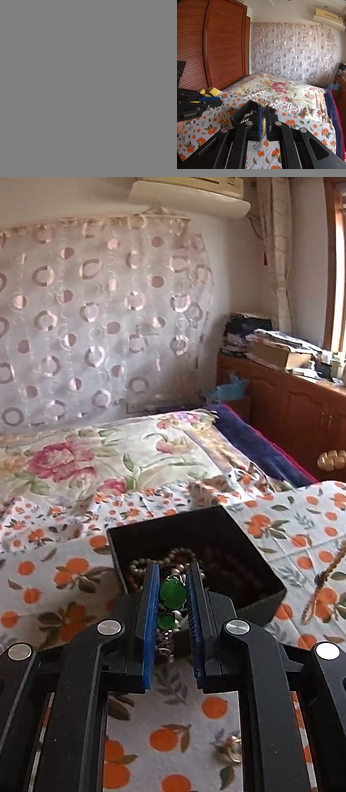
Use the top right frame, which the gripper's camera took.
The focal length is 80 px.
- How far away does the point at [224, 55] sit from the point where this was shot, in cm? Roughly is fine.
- ~97 centimetres.
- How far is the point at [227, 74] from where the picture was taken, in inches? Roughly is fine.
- ~44 inches.
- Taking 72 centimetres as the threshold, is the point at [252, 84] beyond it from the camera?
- Yep.
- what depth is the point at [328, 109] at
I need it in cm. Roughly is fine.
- ~67 centimetres.
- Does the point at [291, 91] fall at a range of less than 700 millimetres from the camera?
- Nope.
